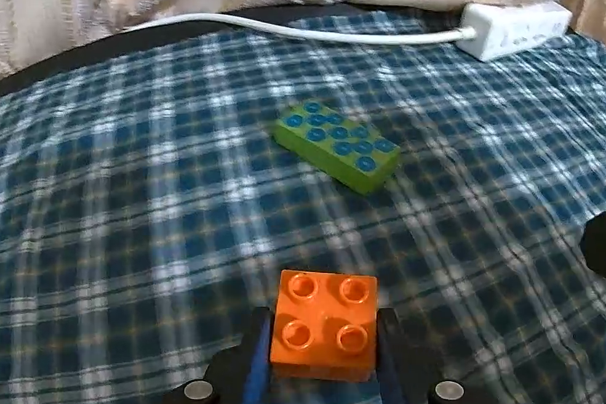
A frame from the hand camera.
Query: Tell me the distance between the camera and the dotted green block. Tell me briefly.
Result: The dotted green block sits 18.1 cm from the camera.
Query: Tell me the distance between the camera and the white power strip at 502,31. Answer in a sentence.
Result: The white power strip at 502,31 sits 26.5 cm from the camera.
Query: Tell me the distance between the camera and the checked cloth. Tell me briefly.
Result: The checked cloth sits 15.5 cm from the camera.
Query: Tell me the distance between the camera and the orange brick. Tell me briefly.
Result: The orange brick sits 11.3 cm from the camera.
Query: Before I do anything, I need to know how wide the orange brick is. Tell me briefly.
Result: For the orange brick, the width is 3.1 cm.
